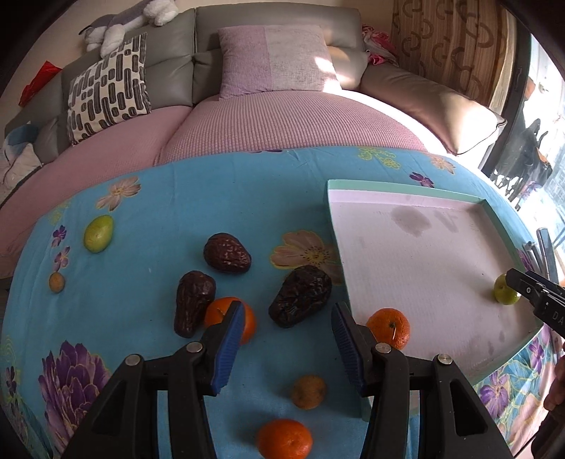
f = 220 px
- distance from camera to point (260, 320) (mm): 168
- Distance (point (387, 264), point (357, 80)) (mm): 916
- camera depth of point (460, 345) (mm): 145
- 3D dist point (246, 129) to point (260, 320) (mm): 365
